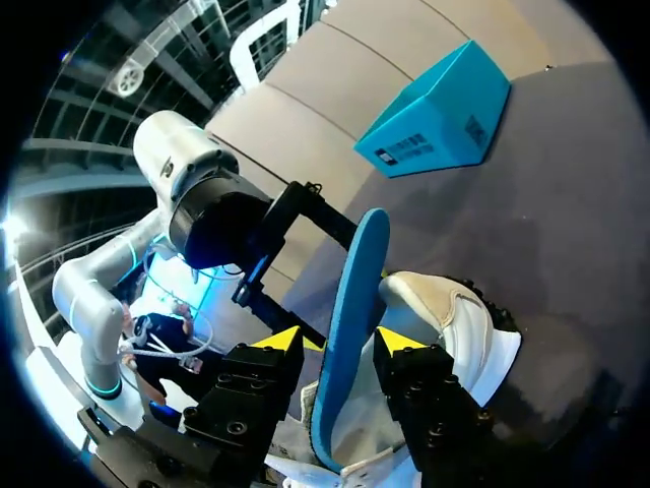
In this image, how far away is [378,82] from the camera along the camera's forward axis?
4.643ft

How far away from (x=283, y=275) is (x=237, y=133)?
128.1 cm

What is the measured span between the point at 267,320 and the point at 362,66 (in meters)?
2.02

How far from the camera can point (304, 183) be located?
154.8 centimetres

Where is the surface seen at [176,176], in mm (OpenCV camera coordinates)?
(-154, -70, 150)

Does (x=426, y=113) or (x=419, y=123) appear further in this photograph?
(x=419, y=123)

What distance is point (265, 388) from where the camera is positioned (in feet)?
0.21

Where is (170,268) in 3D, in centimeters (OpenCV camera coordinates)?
(-155.1, 17.2, 150.8)

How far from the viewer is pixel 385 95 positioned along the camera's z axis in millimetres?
1480

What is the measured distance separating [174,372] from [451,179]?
1360mm

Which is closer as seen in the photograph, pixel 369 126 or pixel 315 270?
pixel 315 270

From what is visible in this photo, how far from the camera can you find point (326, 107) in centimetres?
155.6

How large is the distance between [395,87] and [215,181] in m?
1.98

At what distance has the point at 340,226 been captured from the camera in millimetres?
178

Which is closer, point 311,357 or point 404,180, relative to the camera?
point 311,357

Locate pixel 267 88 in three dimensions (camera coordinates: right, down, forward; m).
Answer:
(-0.620, -1.395, 1.389)

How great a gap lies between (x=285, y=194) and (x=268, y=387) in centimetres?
13.7

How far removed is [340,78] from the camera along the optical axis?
1.40 meters

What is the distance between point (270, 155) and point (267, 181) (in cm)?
21.5

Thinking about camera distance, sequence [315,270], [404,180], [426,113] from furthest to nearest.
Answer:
[315,270]
[404,180]
[426,113]

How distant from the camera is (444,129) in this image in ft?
0.87

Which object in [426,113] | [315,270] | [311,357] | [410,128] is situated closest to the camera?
[426,113]

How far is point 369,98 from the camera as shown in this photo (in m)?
1.50
